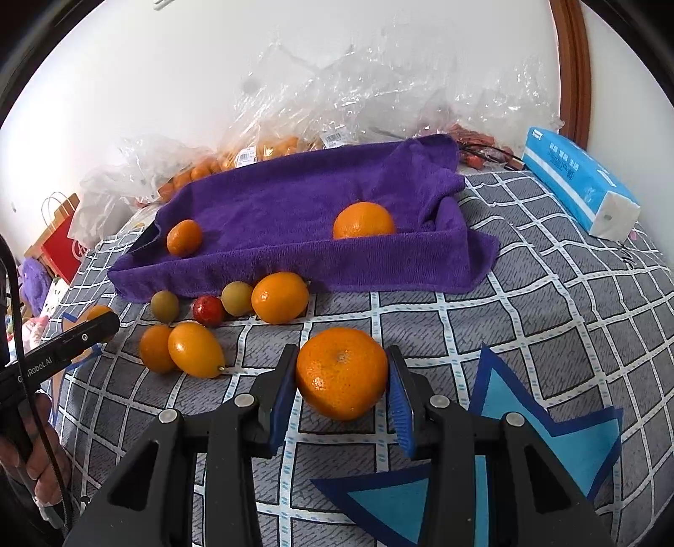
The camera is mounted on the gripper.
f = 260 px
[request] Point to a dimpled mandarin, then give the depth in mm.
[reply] (342, 379), 96 mm
